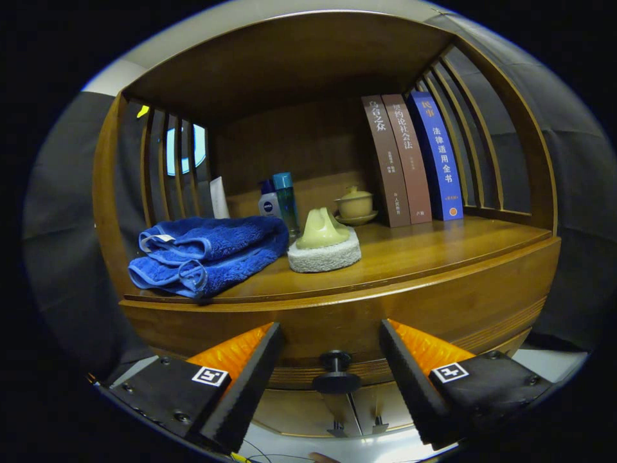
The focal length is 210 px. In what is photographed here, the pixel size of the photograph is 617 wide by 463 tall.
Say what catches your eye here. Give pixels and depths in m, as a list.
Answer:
- small lidded cup [355,204]: 0.377 m
- folded blue towel [206,254]: 0.184 m
- white sponge [325,256]: 0.184 m

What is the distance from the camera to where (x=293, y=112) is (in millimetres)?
445

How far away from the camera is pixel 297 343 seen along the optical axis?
0.133m

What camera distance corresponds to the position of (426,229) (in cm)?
25.6

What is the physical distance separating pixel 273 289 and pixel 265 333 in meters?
0.049

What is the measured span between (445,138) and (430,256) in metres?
0.248

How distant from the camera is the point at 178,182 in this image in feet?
1.155

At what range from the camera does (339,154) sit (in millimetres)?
455

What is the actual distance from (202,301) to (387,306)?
0.497 feet

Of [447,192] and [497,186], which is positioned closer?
[497,186]

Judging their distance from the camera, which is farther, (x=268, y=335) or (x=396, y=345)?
(x=268, y=335)

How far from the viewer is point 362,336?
0.127 m

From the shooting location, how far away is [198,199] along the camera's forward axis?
0.420 metres

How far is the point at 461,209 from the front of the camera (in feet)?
0.899

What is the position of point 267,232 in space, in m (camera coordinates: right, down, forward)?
(-0.053, 0.001, 0.266)

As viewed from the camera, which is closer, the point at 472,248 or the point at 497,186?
the point at 472,248

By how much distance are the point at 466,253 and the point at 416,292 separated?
2.76 inches

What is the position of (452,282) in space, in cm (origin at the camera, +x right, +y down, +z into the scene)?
(9.8, 4.0, 11.6)
